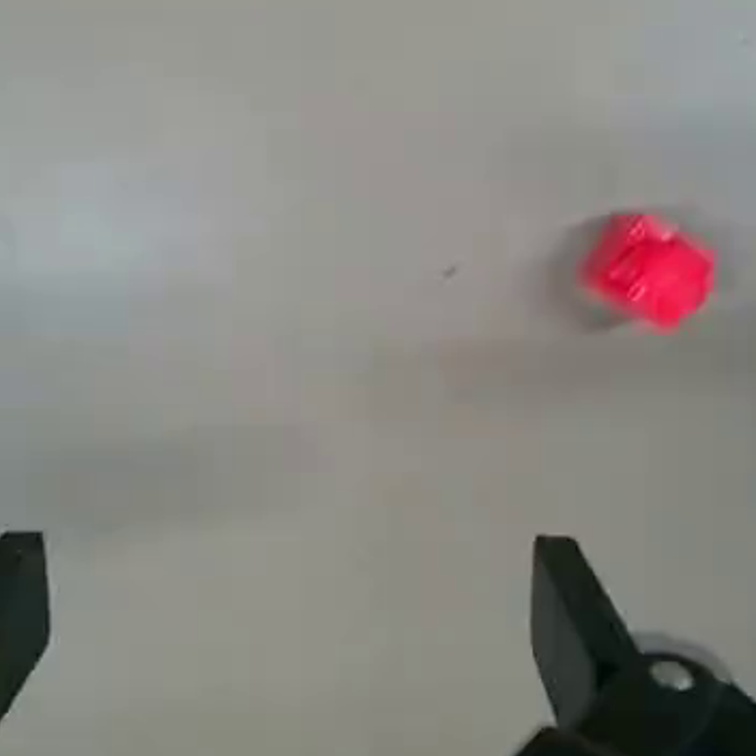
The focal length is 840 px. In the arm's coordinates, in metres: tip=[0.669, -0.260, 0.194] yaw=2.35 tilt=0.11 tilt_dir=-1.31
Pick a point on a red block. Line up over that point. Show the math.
Red block: at (651, 271)
Going straight down, the gripper lands at: (370, 363)
Error right in the picture ~ 0.102 m
Error up in the picture ~ 0.042 m
Picture right, in the arm's axes = (cos(yaw), sin(yaw)) = (cos(2.35), sin(2.35)) = (-0.703, 0.711)
Picture up, in the arm's axes = (-sin(yaw), cos(yaw)) = (-0.711, -0.703)
Move = error right * picture right + error up * picture up = 0.102 * (-0.703, 0.711) + 0.042 * (-0.711, -0.703) = (-0.102, 0.043) m
Goal = tip + move = (0.669, -0.260) + (-0.102, 0.043) = (0.567, -0.217) m
Length of the move = sqrt((-0.102)**2 + 0.043**2) = 0.111 m
Lined up to begin with (within 0.02 m)? 0.111 >= 0.02, so no
